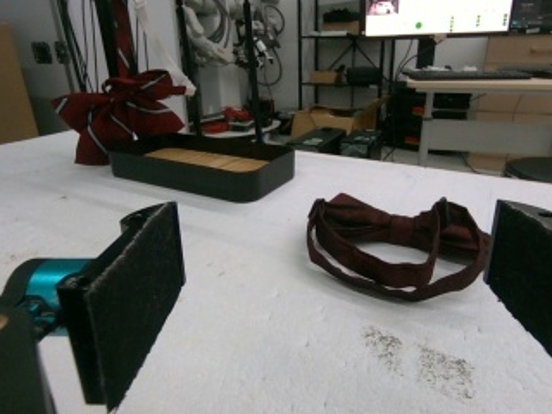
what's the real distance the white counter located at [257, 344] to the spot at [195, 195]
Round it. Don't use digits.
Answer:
Twenty-one centimetres
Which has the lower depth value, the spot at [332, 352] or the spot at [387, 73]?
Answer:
The spot at [332, 352]
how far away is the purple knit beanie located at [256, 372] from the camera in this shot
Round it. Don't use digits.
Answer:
No purple knit beanie visible
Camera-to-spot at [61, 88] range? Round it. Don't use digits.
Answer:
Two hundred nine centimetres
